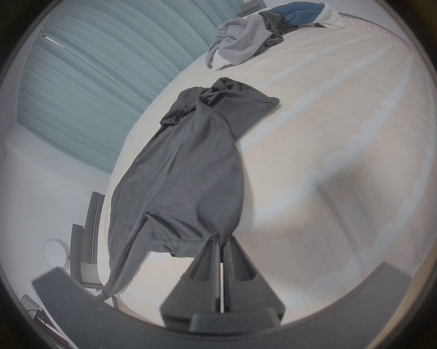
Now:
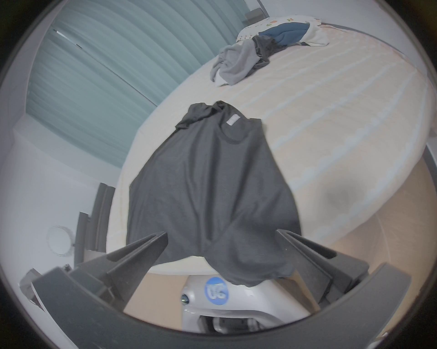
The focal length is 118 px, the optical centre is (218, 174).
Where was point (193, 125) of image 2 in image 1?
[183, 119]
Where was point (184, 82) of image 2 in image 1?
[177, 78]
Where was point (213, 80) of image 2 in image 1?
[209, 66]
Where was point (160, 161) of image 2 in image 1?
[141, 172]
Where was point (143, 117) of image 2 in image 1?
[135, 119]
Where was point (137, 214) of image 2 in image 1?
[118, 243]
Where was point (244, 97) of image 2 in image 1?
[261, 73]
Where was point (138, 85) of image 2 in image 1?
[128, 84]
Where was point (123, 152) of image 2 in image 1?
[116, 157]
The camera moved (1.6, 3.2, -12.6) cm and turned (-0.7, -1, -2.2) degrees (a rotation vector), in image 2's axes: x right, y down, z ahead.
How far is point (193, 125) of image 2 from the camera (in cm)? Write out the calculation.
Match in image 1: (183, 119)
Lens distortion: small
Corrected for the turn = (183, 119) rotated by (0.7, 1, 2.2) degrees = (187, 116)
Disparity in y = 116 - 125 = -9 px, too small to triangulate
Depth by eye ≈ 37.8 cm
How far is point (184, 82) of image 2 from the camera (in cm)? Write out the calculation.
Match in image 1: (177, 78)
Lens distortion: too large to triangulate
Depth by eye ≈ 90.2 cm
